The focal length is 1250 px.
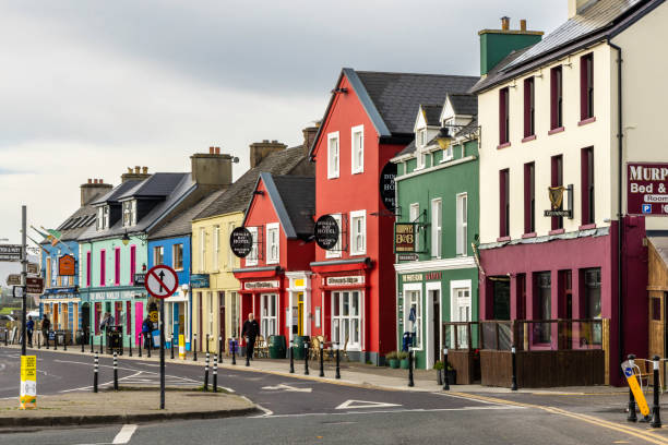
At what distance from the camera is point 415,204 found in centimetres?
4353

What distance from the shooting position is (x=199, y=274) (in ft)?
206

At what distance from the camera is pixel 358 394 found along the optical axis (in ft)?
95.0

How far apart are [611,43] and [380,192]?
53.9ft

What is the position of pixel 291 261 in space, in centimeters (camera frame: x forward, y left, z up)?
(5338, 179, -165)

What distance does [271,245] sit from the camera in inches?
2175

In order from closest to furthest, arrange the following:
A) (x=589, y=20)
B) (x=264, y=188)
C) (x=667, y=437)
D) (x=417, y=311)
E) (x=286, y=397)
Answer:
(x=667, y=437)
(x=286, y=397)
(x=589, y=20)
(x=417, y=311)
(x=264, y=188)

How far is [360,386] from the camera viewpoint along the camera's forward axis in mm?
32719

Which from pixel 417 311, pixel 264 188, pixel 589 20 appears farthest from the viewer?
pixel 264 188

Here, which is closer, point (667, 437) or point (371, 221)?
point (667, 437)

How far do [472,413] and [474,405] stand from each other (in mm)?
2624

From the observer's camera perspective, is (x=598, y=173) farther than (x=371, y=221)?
No

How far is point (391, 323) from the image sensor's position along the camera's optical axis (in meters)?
45.9

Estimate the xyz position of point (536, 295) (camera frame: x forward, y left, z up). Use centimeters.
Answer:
(3497, -566, -203)

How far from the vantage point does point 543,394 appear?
28.5 meters

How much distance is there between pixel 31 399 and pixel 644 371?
14375mm

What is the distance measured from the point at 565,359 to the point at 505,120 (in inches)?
358

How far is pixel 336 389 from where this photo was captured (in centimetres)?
3072

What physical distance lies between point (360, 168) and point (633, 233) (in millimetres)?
18274

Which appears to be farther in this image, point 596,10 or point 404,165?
point 404,165

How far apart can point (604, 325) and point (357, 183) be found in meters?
18.7

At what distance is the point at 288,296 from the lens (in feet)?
177

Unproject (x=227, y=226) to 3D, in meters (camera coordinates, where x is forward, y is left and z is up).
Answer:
(60.66, 5.16, -0.19)
